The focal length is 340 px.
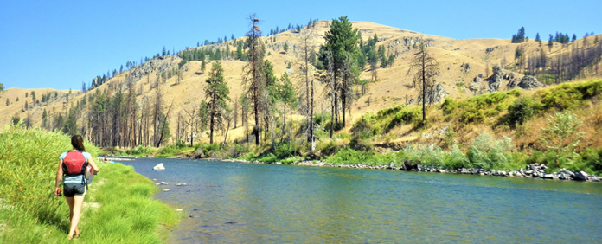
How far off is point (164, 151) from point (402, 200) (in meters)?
55.9

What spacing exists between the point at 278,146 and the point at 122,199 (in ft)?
114

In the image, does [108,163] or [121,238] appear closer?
[121,238]

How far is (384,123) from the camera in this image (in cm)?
4272

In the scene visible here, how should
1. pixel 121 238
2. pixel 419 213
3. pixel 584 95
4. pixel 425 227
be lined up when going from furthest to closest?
1. pixel 584 95
2. pixel 419 213
3. pixel 425 227
4. pixel 121 238

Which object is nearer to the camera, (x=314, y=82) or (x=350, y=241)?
(x=350, y=241)

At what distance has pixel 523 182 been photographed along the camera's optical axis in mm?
21016

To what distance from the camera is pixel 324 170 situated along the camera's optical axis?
3067 cm

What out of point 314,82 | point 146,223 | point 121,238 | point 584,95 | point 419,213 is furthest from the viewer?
point 314,82

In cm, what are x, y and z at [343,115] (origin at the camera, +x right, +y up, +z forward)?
(569, 86, 4562)

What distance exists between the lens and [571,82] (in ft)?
100

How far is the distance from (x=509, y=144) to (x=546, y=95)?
7518mm

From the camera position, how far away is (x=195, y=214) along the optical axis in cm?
1178

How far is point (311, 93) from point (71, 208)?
1413 inches

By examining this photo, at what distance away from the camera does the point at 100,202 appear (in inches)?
437

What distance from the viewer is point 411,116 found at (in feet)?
135

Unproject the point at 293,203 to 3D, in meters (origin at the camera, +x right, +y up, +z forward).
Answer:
(-0.30, -3.32, 13.94)

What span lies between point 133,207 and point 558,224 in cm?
1288

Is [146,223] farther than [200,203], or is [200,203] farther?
[200,203]

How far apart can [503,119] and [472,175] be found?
947 centimetres

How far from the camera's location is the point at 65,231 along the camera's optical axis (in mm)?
6777

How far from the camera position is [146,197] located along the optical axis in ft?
42.2

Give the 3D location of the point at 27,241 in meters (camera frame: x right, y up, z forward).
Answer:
(-4.31, -1.89, 5.41)
